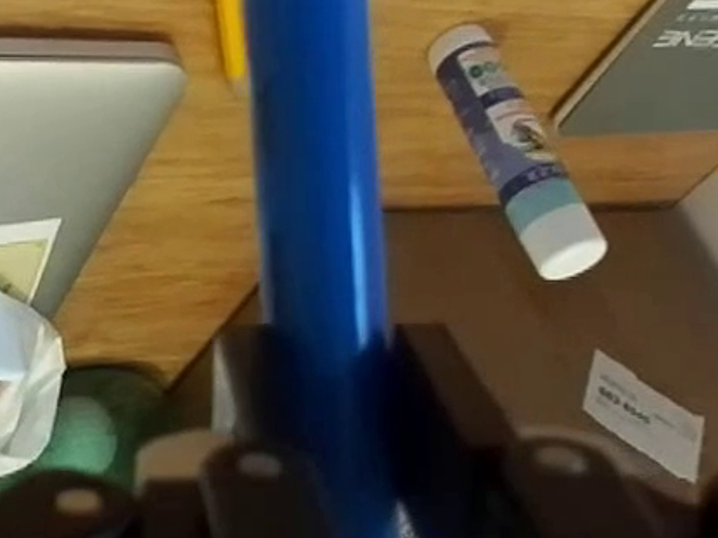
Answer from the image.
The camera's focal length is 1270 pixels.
> For the blue marker at (312, 132) and the point at (269, 523), whose distance to the camera is larger? Answer in JSON.
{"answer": "blue marker at (312, 132)"}
> Please tell me the depth of the point at (647, 467) as seen from the camera. Answer in mm. Answer in JSON.
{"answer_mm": 551}
> The point at (329, 466) nearer to the lens than the point at (566, 63)? Answer in JSON.
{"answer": true}
> I'd like to know which is nearer the camera: the point at (597, 317) or the point at (32, 165). Answer in JSON.
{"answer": "point at (32, 165)"}
> Tell me how much more distant the point at (677, 416) is than the glue stick at (514, 151). Answer in mm. Answer in JSON.
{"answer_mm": 144}
